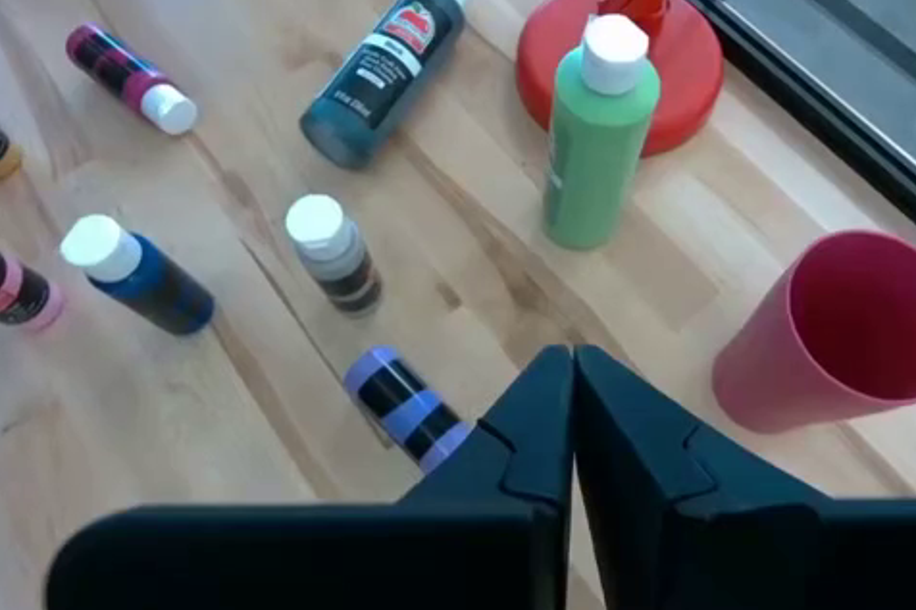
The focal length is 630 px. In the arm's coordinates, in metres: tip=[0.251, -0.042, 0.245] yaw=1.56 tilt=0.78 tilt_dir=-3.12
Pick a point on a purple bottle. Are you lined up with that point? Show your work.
Purple bottle: pixel (401, 401)
Spot straight below the gripper: (557, 495)
Offset right in the image ≈ -0.082 m
Offset up in the image ≈ 0.044 m
Image right, in the arm's axes = (cos(yaw), sin(yaw)) = (cos(1.56), sin(1.56)) = (0.011, 1.000)
Image up, in the arm's axes = (-sin(yaw), cos(yaw)) = (-1.000, 0.011)
Move = offset right × image right + offset up × image up = -0.082 × (0.011, 1.000) + 0.044 × (-1.000, 0.011) = (-0.045, -0.082) m
Goal = tip + move = (0.251, -0.042) + (-0.045, -0.082) = (0.206, -0.124) m
Distance to move = √((-0.045)² + (-0.082)²) = 0.094 m
Lined up (within 0.02 m)? 0.094 ≥ 0.02, so no
